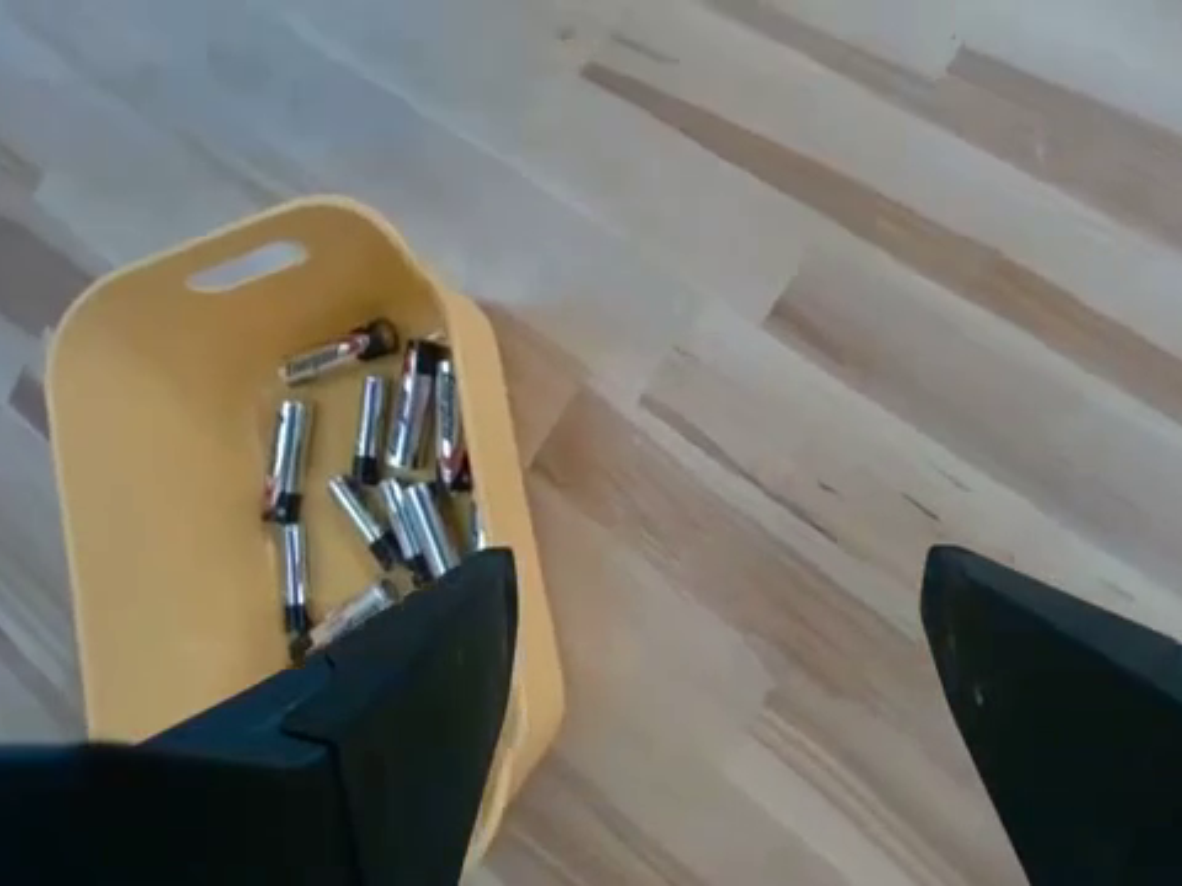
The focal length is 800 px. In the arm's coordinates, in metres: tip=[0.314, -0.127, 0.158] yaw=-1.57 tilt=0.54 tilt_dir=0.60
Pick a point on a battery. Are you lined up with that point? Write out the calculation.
Battery: pixel (370, 343)
Spot straight below the gripper: (841, 538)
Gap right in the image ≈ -0.179 m
Gap up in the image ≈ 0.074 m
Image right, in the arm's axes = (cos(yaw), sin(yaw)) = (cos(-1.57), sin(-1.57)) = (0.001, -1.000)
Image up, in the arm's axes = (-sin(yaw), cos(yaw)) = (1.000, 0.001)
Move = gap right × image right + gap up × image up = -0.179 × (0.001, -1.000) + 0.074 × (1.000, 0.001) = (0.074, 0.179) m
Target = tip + move = (0.314, -0.127) + (0.074, 0.179) = (0.388, 0.052) m
Length of the move = √(0.074² + 0.179²) = 0.194 m
Lined up (within 0.02 m)? 0.194 ≥ 0.02, so no
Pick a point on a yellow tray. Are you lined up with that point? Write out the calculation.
Yellow tray: pixel (166, 353)
Spot straight below the gripper: (841, 538)
Gap right in the image ≈ -0.236 m
Gap up in the image ≈ 0.066 m
Image right, in the arm's axes = (cos(yaw), sin(yaw)) = (cos(-1.57), sin(-1.57)) = (0.001, -1.000)
Image up, in the arm's axes = (-sin(yaw), cos(yaw)) = (1.000, 0.001)
Move = gap right × image right + gap up × image up = -0.236 × (0.001, -1.000) + 0.066 × (1.000, 0.001) = (0.066, 0.236) m
Target = tip + move = (0.314, -0.127) + (0.066, 0.236) = (0.380, 0.109) m
Length of the move = √(0.066² + 0.236²) = 0.245 m
Lined up (within 0.02 m)? 0.245 ≥ 0.02, so no
